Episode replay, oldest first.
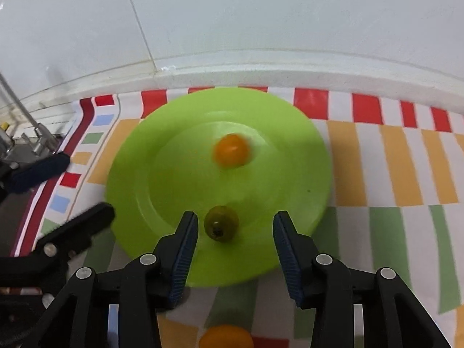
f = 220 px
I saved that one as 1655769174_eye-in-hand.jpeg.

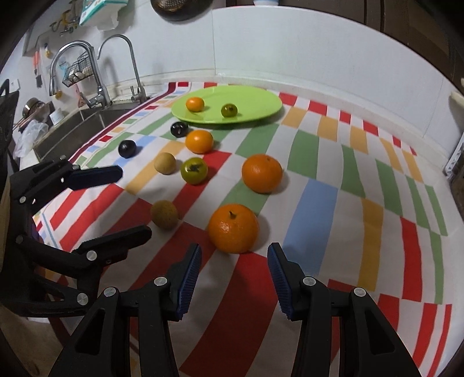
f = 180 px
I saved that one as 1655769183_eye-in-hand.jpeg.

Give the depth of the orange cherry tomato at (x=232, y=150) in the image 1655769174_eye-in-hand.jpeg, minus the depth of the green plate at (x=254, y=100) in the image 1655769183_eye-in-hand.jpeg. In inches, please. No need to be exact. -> -5 inches.
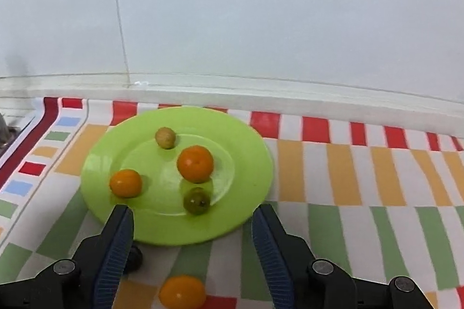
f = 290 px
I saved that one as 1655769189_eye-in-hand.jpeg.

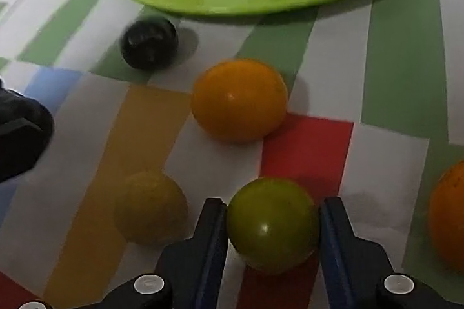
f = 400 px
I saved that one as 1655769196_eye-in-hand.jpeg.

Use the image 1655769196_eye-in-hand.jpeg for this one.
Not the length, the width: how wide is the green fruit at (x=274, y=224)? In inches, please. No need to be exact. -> ~1 inch.
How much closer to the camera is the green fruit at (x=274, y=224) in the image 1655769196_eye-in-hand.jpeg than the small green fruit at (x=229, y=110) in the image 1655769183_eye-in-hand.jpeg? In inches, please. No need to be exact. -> 6 inches.
